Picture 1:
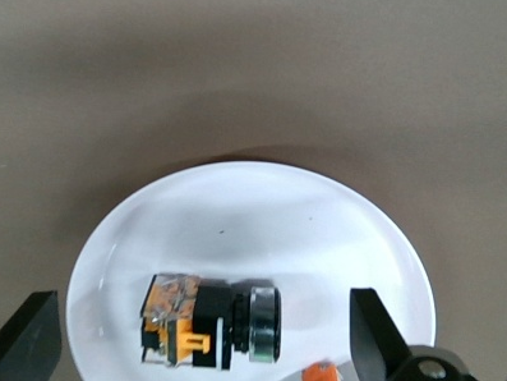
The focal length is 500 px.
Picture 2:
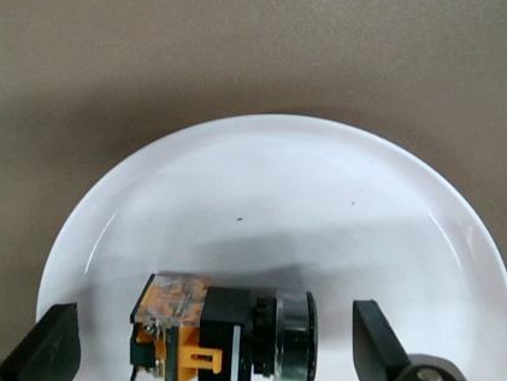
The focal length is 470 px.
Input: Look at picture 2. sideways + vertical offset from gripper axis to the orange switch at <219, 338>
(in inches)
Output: 0.1 inches to the right; 0.5 inches down.
